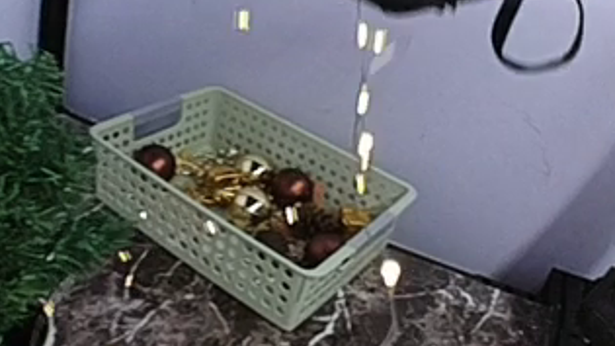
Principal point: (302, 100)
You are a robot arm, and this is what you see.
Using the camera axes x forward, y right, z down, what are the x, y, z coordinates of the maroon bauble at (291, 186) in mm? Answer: 744, -14, 96
